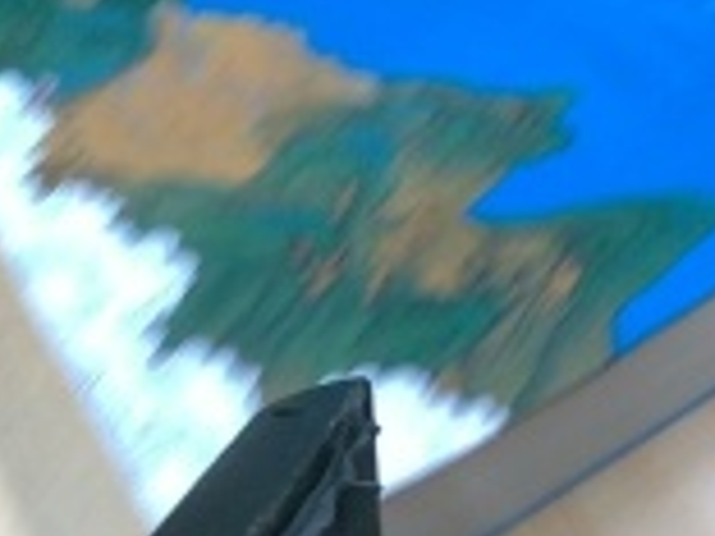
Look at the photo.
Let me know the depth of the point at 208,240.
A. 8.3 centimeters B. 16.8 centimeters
B.
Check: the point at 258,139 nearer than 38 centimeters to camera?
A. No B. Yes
B.
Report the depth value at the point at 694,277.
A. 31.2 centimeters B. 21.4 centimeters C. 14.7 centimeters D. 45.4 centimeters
C.
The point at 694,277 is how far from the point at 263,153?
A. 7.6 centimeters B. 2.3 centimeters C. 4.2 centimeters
A.
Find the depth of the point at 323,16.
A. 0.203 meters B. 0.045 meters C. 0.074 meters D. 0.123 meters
A.
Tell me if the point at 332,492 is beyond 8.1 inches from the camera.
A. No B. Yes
A.
